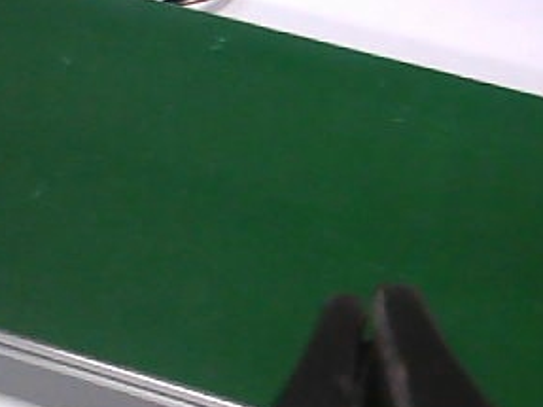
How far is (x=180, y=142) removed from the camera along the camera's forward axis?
34.9 cm

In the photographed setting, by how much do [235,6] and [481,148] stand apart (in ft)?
0.612

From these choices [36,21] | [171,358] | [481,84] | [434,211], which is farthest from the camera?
[36,21]

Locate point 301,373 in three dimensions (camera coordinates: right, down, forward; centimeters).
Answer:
(0.3, 1.6, 9.3)

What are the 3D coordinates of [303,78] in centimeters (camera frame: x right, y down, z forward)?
(1.2, -4.8, 36.0)

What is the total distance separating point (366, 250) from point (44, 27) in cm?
16.2

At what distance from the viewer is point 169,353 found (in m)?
0.308

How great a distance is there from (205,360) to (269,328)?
2.2cm

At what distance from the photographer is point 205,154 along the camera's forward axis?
34.6cm

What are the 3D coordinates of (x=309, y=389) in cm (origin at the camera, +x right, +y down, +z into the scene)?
(0.4, 1.7, 8.9)

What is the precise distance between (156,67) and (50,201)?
0.221ft

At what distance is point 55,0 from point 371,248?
171mm

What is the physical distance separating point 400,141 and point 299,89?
4.5 centimetres

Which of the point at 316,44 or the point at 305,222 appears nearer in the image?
the point at 305,222

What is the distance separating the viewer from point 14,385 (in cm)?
36.4

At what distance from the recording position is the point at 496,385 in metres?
0.295

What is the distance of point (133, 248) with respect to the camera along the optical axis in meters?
0.328

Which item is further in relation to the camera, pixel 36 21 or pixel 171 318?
pixel 36 21

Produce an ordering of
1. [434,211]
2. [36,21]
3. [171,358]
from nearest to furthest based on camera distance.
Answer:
[171,358] → [434,211] → [36,21]

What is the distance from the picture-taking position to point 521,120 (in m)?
0.344

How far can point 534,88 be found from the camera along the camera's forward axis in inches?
17.27

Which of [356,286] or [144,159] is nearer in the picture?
[356,286]

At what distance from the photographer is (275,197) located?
0.334m
